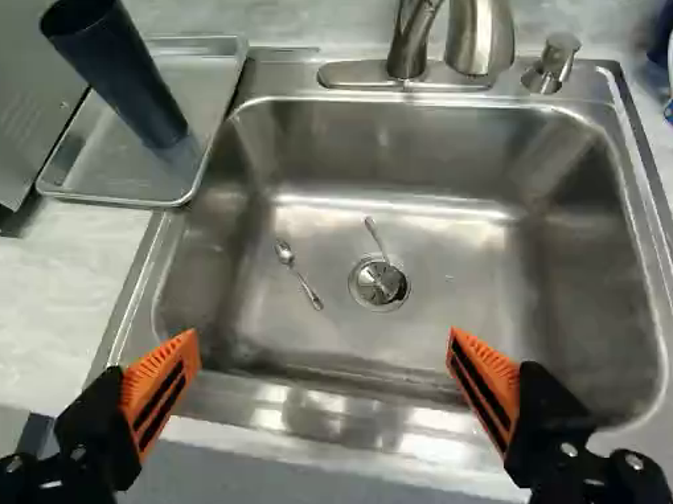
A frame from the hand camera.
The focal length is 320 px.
For a two-finger grasp, how wide is the soap pump at (553, 64)?
(A) 0.010 m (B) 0.045 m (C) 0.021 m
(B) 0.045 m
Please tell me the depth of the faucet at (467, 13) as seen from the camera.
(A) 0.226 m (B) 0.126 m
(A) 0.226 m
I'm trying to tell which is farther from the camera, the shallow metal tray at (98, 193) or the dark blue tumbler at (113, 64).
(A) the dark blue tumbler (B) the shallow metal tray
(B) the shallow metal tray
